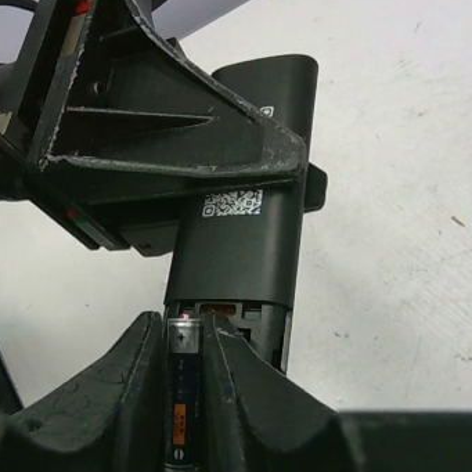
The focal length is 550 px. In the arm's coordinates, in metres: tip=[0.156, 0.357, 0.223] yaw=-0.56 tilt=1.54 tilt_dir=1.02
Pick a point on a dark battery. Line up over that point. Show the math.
Dark battery: at (182, 399)
Where the gripper would land: (181, 326)
Error right in the image: about -0.001 m
Error up in the image: about -0.019 m
Image right, in the arm's axes = (cos(yaw), sin(yaw)) = (cos(-0.56), sin(-0.56)) = (0.847, -0.531)
Image up, in the arm's axes = (-sin(yaw), cos(yaw)) = (0.531, 0.847)
Move = error right * image right + error up * image up = -0.001 * (0.847, -0.531) + (-0.019) * (0.531, 0.847) = (-0.011, -0.016) m
Target = tip + move = (0.156, 0.357) + (-0.011, -0.016) = (0.145, 0.341) m
Distance to move = sqrt((-0.011)^2 + (-0.016)^2) = 0.019 m
Already lined up (within 0.02 m)? 0.019 < 0.02, so yes
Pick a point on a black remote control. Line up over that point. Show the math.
Black remote control: at (240, 233)
Where the gripper would land: (181, 326)
Error right in the image: about 0.018 m
Error up in the image: about 0.026 m
Image right, in the arm's axes = (cos(yaw), sin(yaw)) = (cos(-0.56), sin(-0.56)) = (0.847, -0.531)
Image up, in the arm's axes = (-sin(yaw), cos(yaw)) = (0.531, 0.847)
Move = error right * image right + error up * image up = 0.018 * (0.847, -0.531) + 0.026 * (0.531, 0.847) = (0.029, 0.012) m
Target = tip + move = (0.156, 0.357) + (0.029, 0.012) = (0.185, 0.369) m
Distance to move = sqrt(0.029^2 + 0.012^2) = 0.031 m
Already lined up (within 0.02 m)? 0.031 >= 0.02, so no
